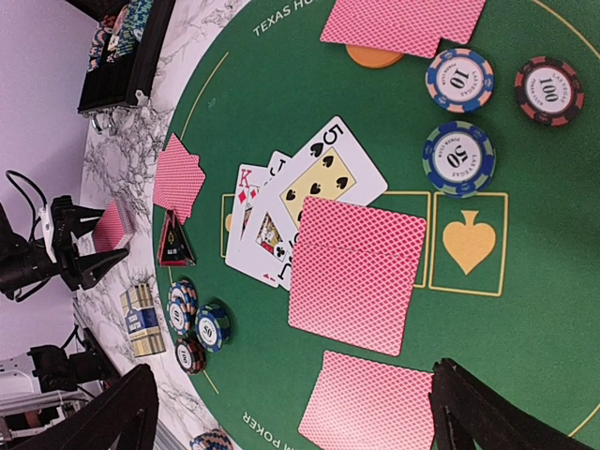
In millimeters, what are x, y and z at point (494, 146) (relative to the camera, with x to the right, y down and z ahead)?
(110, -41, 149)

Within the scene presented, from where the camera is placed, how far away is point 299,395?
231mm

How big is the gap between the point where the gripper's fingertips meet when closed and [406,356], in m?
0.116

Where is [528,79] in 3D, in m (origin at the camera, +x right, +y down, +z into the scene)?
(0.126, -0.077, 0.129)

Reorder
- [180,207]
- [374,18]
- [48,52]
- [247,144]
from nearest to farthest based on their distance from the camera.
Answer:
[374,18] < [247,144] < [180,207] < [48,52]

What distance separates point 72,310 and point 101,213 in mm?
453

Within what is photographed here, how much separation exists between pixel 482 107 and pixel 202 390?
0.356 metres

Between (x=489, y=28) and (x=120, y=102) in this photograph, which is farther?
(x=120, y=102)

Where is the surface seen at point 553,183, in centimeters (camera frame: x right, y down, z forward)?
(13.6, -2.1, 12.9)

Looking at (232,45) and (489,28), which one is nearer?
(489,28)

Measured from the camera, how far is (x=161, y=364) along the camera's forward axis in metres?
0.369

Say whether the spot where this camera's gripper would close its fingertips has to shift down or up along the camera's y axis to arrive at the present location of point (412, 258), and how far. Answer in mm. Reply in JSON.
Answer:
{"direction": "up", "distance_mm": 31}

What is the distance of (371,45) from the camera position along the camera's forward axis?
0.616ft

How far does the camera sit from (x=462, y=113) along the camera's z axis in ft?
0.524

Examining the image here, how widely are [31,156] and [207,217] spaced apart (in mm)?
539

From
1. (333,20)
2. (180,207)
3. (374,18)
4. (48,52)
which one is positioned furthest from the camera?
(48,52)

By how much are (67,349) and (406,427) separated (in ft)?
2.842

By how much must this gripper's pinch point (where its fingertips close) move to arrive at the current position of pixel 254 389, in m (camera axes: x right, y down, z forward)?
(-0.035, 0.096, 0.167)

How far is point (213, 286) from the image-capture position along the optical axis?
0.960 ft

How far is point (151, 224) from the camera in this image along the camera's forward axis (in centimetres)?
37.4

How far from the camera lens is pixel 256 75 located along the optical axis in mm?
260

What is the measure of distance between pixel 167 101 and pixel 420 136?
30.8 centimetres

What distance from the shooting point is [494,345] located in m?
0.147

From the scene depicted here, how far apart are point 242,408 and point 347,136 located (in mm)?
257

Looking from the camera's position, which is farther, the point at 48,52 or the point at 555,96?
the point at 48,52

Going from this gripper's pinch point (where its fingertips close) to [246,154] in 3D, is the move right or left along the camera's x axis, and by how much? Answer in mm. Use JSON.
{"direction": "left", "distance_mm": 40}

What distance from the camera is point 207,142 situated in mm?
299
